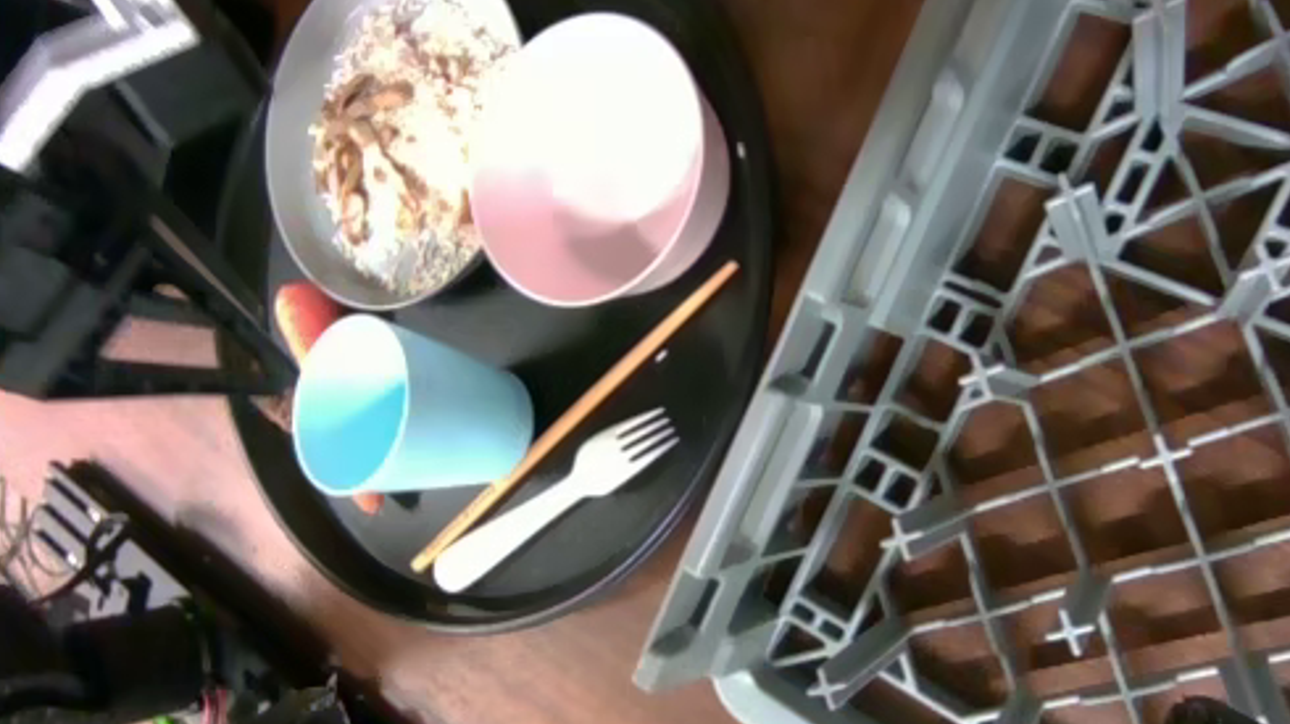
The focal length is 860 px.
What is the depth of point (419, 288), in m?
0.463
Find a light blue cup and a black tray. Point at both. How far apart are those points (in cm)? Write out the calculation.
Light blue cup: pixel (414, 422), depth: about 34.5 cm
Black tray: pixel (556, 346), depth: about 42.4 cm
Offset in the image plane: about 5.4 cm
Depth offset = 42.4 - 34.5 = 7.9 cm
Distance = sqrt(offset in the image plane^2 + depth offset^2) = sqrt(5.4^2 + 7.9^2) = 9.6 cm
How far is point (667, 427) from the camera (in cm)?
39.3
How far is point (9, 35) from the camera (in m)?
0.450
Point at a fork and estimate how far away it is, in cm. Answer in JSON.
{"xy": [625, 448], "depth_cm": 39.6}
